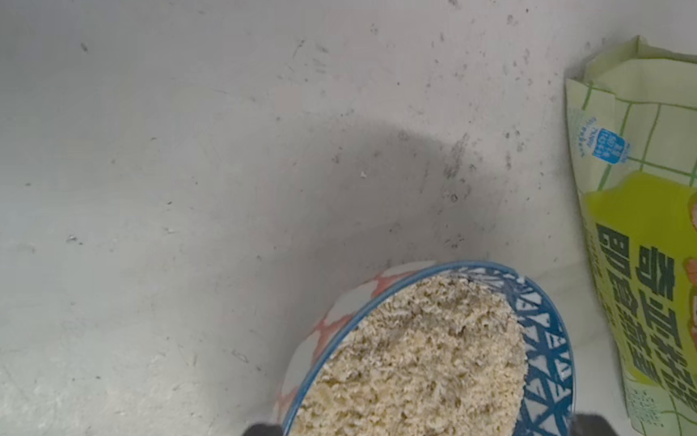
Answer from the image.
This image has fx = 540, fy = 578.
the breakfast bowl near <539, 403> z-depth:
21.7 centimeters
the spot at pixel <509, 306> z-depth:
20.5 centimeters
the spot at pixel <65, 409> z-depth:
18.5 centimeters
